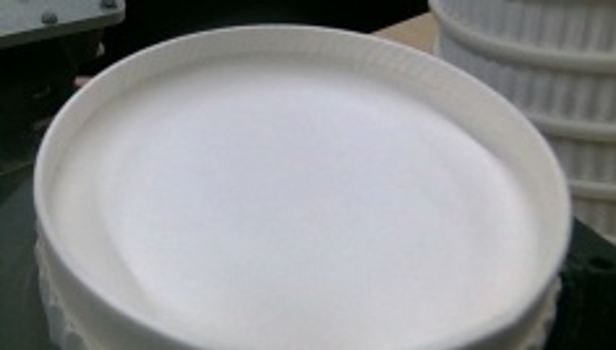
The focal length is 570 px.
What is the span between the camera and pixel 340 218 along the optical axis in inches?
3.00

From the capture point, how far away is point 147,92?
3.42 inches

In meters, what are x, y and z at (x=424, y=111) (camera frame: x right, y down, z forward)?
(0.018, -0.010, 0.093)

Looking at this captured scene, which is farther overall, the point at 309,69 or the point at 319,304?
the point at 309,69

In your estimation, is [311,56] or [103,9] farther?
[103,9]

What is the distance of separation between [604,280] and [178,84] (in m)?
0.067

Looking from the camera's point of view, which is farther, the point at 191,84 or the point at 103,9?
the point at 103,9

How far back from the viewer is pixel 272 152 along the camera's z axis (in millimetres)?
83

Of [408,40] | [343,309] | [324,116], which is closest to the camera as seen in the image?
[343,309]

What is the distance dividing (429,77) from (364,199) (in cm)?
2.7

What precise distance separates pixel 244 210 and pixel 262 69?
30 millimetres

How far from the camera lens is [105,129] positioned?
8.0cm

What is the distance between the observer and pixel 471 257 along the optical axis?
7.4 cm

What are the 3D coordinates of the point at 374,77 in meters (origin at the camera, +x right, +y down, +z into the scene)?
(0.011, -0.016, 0.098)

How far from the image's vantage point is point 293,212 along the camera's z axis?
7.6cm

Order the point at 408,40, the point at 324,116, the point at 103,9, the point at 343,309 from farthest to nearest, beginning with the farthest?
the point at 408,40, the point at 103,9, the point at 324,116, the point at 343,309

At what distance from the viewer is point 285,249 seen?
72 mm

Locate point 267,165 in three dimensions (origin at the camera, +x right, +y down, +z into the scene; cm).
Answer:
(-0.6, -0.1, 8.2)

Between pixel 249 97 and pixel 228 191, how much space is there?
20mm

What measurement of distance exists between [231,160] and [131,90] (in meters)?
0.021

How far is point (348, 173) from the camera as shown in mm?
83

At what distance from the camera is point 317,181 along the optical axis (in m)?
0.081
